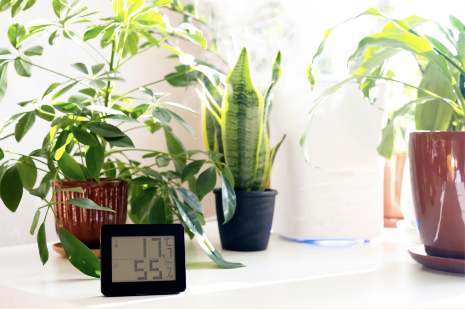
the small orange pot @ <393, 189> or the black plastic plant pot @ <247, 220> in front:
black plastic plant pot
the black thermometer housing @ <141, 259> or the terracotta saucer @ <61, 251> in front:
black thermometer housing
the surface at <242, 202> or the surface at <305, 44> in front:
surface at <242, 202>
